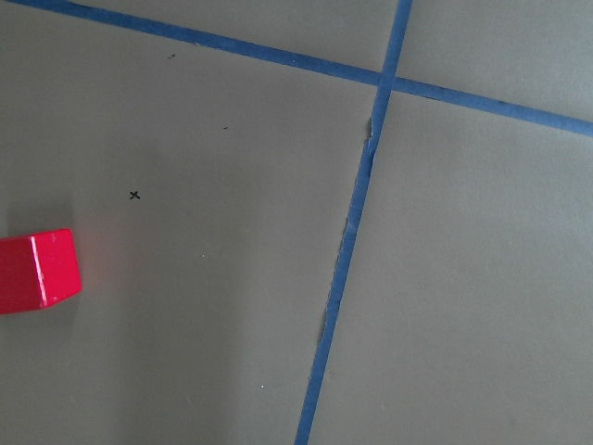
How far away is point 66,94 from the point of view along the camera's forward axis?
12.51 inches

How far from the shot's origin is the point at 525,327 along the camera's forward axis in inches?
13.21

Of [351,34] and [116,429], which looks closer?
[351,34]

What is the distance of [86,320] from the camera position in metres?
0.332

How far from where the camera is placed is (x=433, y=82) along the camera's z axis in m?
0.320

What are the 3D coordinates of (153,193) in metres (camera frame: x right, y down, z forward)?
(-0.109, -0.021, 0.324)

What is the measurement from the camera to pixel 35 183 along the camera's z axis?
32.3 centimetres

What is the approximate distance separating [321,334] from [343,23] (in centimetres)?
23.5

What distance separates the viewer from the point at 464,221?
1.077ft

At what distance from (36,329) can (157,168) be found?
15.8 centimetres

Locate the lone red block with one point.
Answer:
(37,270)

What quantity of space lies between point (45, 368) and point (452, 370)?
31.9 centimetres

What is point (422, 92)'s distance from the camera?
0.320 m

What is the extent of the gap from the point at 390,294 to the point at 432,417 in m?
0.106

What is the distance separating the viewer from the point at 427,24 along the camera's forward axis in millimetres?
316

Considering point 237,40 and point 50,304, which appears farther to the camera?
point 237,40

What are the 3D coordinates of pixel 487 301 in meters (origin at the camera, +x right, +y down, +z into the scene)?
(0.148, 0.063, 0.334)
